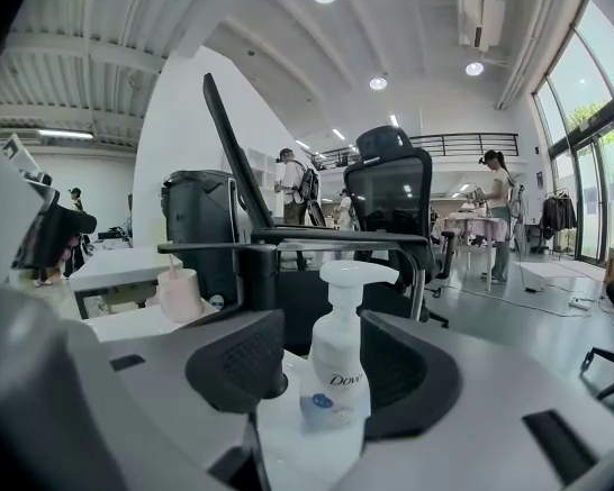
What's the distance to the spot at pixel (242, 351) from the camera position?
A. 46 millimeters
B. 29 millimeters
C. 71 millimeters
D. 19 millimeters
C. 71 millimeters
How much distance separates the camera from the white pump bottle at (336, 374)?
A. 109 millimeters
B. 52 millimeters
A. 109 millimeters
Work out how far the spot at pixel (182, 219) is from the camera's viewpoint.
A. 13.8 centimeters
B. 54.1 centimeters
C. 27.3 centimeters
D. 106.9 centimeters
D. 106.9 centimeters
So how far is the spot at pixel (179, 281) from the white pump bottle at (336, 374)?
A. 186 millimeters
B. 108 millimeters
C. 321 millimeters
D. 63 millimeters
C. 321 millimeters
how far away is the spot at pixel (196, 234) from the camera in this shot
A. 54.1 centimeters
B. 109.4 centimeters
B. 109.4 centimeters
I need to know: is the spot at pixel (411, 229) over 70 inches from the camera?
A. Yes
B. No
B. No
